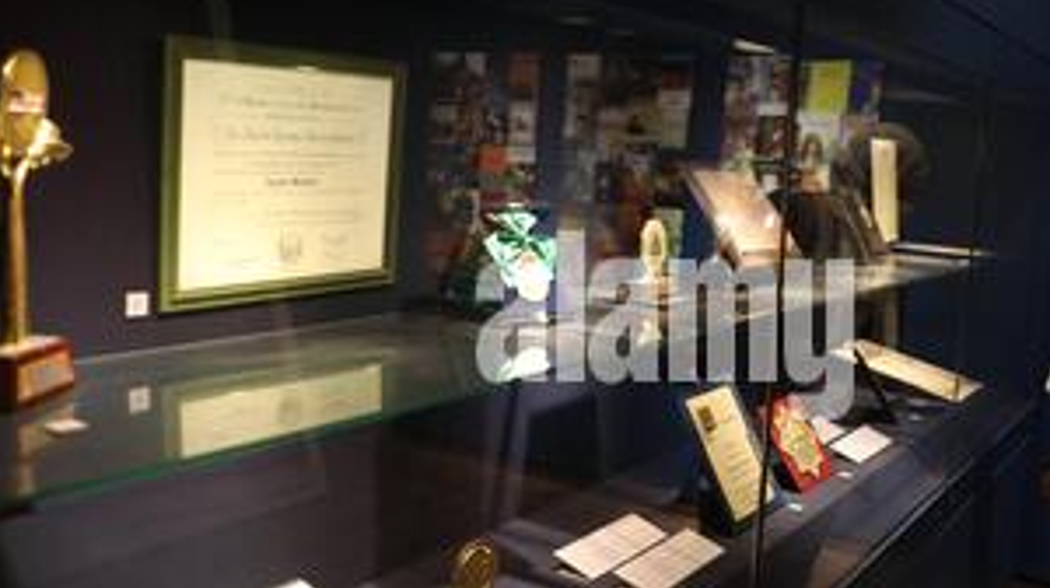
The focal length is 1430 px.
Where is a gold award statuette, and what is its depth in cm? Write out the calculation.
Position in the image: (15, 166)
Edge pixels: (8, 411), (19, 50)
Size in the image = √((19 − 8)² + (411 − 50)²) = 361 px
Physical size ≈ 29.5 cm
Distance = focal length × physical size / size in the image = 1430 × 29.5 / 361 = 116.9 cm
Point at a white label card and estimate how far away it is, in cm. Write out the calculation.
Position in the image: (610, 547)
Edge pixels: (565, 565), (656, 526)
Size in the image = √((656 − 565)² + (565 − 526)²) = 99 px
Physical size ≈ 14.2 cm
Distance = focal length × physical size / size in the image = 1430 × 14.2 / 99 = 205.1 cm
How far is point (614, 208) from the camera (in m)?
2.011
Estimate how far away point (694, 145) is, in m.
2.027
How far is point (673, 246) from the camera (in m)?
2.053
